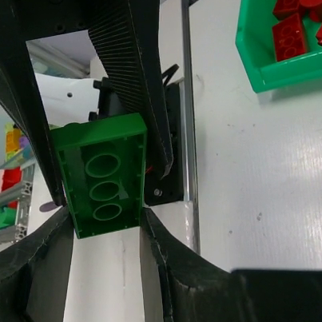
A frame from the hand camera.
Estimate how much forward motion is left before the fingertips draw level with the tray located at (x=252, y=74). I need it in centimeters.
24.3 cm.
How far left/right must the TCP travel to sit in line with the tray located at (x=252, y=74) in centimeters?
16.1 cm to the right.
